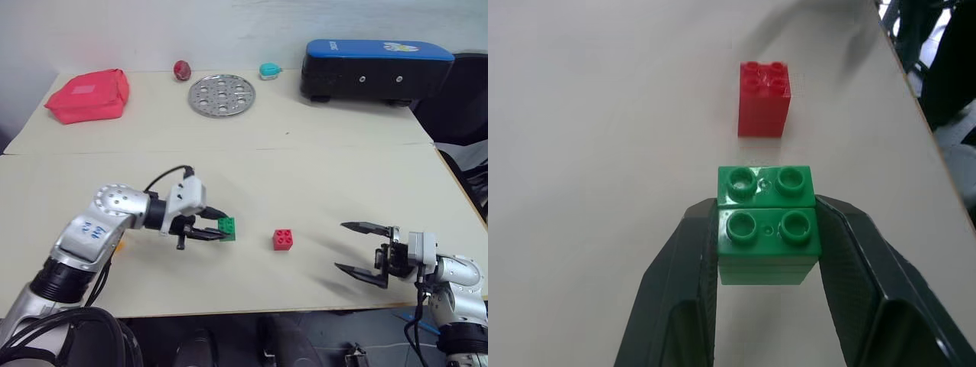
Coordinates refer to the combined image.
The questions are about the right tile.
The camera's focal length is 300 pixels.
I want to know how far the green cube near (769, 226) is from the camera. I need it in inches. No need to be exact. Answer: ~4 inches
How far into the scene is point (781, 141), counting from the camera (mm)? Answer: ~203 millimeters
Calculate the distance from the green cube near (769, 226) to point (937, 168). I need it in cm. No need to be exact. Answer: ~16 centimeters
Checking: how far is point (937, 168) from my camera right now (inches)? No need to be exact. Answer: ~8 inches
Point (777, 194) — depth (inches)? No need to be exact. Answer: ~4 inches
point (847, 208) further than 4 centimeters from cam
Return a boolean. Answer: true
